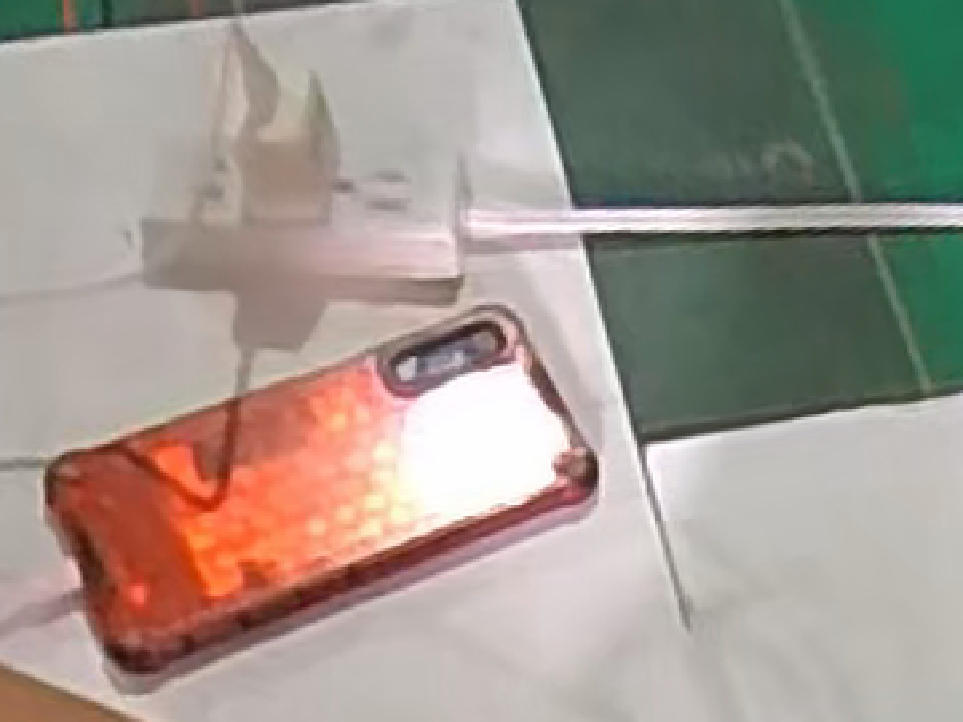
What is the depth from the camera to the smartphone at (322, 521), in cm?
64.3
